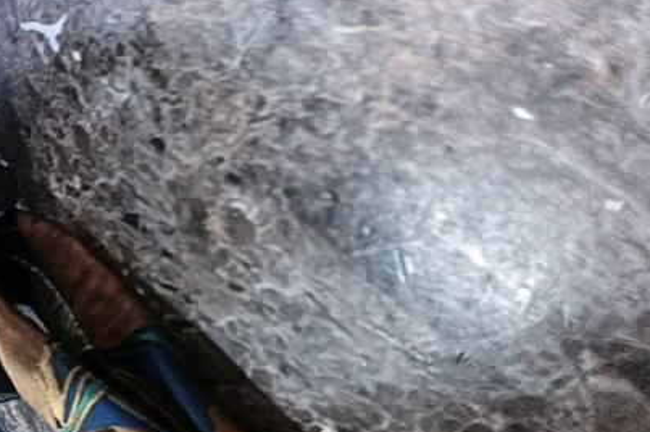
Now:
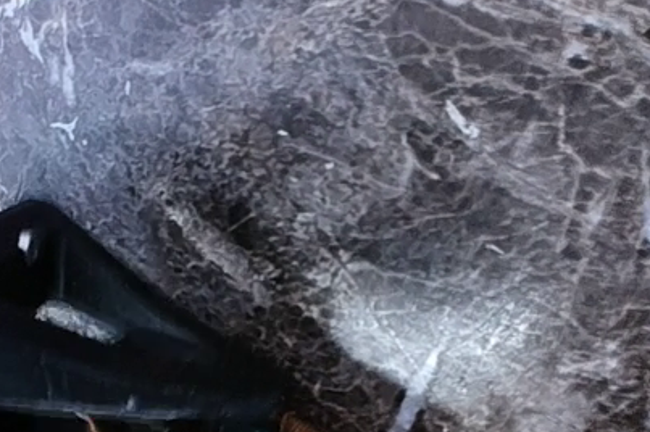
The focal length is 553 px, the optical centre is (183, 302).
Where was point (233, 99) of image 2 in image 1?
[412, 22]
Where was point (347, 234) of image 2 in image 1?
[608, 331]
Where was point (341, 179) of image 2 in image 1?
[629, 237]
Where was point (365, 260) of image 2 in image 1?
[626, 379]
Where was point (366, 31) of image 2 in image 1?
out of view
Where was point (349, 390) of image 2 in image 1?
out of view
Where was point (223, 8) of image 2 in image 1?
out of view
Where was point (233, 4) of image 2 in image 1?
out of view
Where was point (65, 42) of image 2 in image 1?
out of view
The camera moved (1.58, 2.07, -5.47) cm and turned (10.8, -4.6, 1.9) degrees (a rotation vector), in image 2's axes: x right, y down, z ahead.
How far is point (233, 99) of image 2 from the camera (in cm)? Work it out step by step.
Same point in image 1: (412, 22)
Lens distortion: too large to triangulate
Depth ≈ 10.4 cm
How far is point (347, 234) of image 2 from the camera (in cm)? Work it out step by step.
Same point in image 1: (608, 331)
Lens distortion: too large to triangulate
Depth ≈ 9.2 cm
